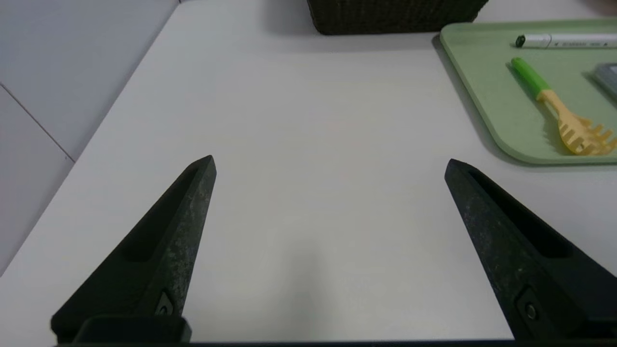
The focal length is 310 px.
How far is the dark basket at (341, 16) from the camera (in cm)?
43.9
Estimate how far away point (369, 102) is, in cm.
35.9
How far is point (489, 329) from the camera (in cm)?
20.2
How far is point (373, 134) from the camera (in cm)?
32.5
